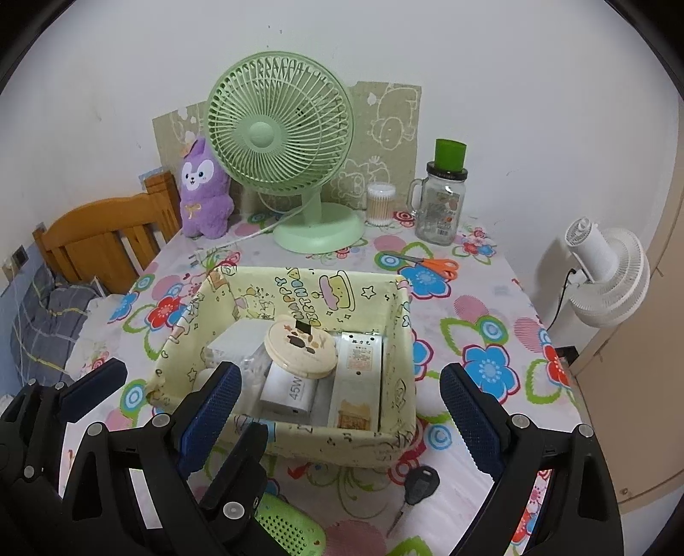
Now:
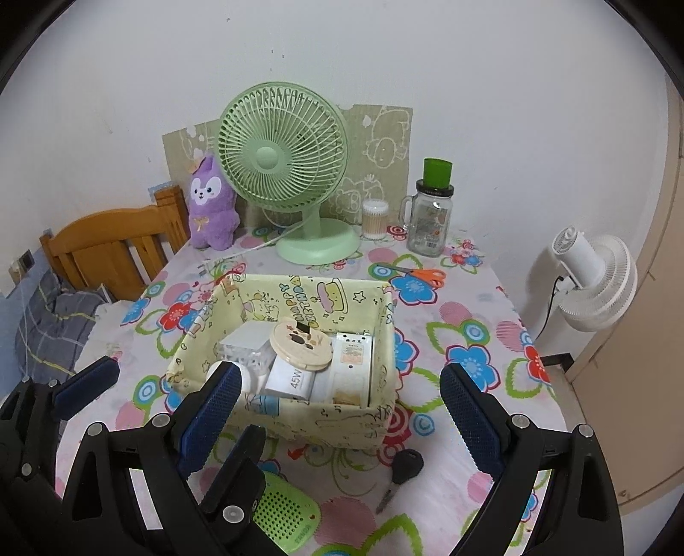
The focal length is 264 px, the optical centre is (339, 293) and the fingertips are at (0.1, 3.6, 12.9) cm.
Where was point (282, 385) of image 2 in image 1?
[279, 397]
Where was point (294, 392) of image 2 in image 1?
[293, 404]
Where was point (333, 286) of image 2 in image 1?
[338, 280]
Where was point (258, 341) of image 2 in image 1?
[251, 345]
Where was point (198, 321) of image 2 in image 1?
[181, 323]
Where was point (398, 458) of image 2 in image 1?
[412, 475]
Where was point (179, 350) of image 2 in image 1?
[160, 358]
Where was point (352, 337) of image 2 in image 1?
[359, 338]
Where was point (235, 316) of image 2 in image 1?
[226, 314]
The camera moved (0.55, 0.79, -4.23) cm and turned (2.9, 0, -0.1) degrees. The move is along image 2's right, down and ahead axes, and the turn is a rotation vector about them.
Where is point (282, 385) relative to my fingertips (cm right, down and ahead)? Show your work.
Match in image 1: (279, 397)
Lens distortion: small
Without the rotation = (279, 397) rotated by (-2.9, 0, 0.1) degrees = (278, 413)
Disparity in y = 413 - 385 = 28 px
Pixels from centre = 413 - 293 = 120 px
Depth = (focal length * move down - pixels from centre * move ahead) / disparity = (264 * 0.79 - 120 * (-4.23)) / 28 = (208.56 - (-507.6)) / 28 = 716.16 / 28 = 25.6 cm
Right of the camera ≈ -5.9 cm
Down from the camera ≈ 9.6 cm
Offset = (right, down, depth) - fingertips = (-5.9, 9.6, 25.6) - (0.1, 3.6, 12.9) = (-6.0, 6.0, 12.7) cm
Between the fingers? no
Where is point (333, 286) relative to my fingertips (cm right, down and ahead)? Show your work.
Match in image 1: (338, 280)
Lens distortion: small
Without the rotation = (338, 280) rotated by (-2.9, 0, 0.1) degrees = (338, 293)
Disparity in y = 293 - 286 = 7 px, too small to triangulate
Depth ≈ 29.0 cm
Right of the camera = (x - centre x) * depth / focal length = (333 - 339) * 29.0 / 264 = -0.7 cm
Down from the camera = (y - centre y) * depth / focal length = (286 - 293) * 29.0 / 264 = -0.8 cm
Offset = (right, down, depth) - fingertips = (-0.7, -0.8, 29.0) - (0.1, 3.6, 12.9) = (-0.8, -4.4, 16.1) cm
Between the fingers? no
